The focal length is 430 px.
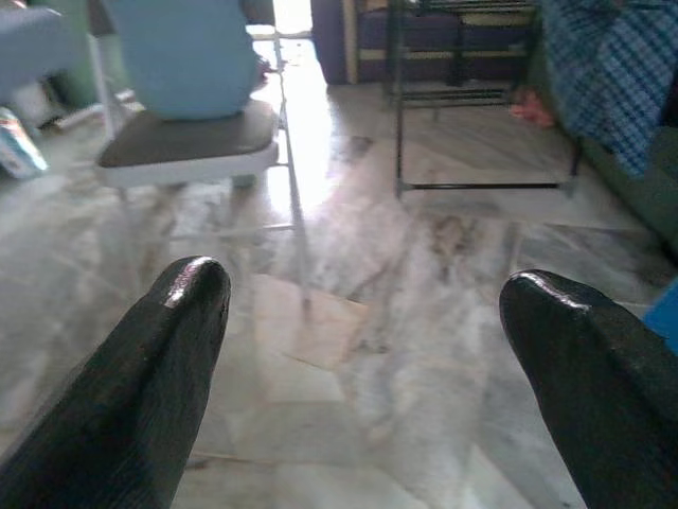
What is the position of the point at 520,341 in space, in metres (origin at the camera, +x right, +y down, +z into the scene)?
(0.040, 0.019, 0.094)

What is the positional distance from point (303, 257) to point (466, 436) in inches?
20.91

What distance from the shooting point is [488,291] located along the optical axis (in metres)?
1.033

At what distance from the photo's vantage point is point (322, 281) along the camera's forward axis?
1.088 metres

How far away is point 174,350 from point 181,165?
0.823 m

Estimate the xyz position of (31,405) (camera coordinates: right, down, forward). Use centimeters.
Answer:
(-61.8, 30.2, 85.3)

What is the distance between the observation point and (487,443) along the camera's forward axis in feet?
2.558

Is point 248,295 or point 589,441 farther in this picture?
point 248,295

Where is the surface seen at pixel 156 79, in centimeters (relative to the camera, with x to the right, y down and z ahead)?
(-38.8, -37.2, 90.0)

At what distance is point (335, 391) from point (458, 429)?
0.812 ft

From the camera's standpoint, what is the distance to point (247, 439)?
816 millimetres

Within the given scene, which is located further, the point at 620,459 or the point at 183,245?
the point at 183,245

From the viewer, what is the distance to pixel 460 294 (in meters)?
1.033

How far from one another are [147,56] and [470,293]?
2.920 ft

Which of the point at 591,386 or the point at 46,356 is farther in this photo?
the point at 46,356

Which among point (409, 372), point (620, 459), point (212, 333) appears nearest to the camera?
point (620, 459)

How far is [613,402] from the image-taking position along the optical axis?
0.064 metres

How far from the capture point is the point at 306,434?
2.681 feet

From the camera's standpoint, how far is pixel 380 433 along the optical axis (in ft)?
2.656

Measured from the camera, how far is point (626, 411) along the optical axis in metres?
0.061

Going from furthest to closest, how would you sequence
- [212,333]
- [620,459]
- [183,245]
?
[183,245] → [212,333] → [620,459]

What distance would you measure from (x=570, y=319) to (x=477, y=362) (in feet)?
2.906

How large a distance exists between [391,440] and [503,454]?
0.662 feet
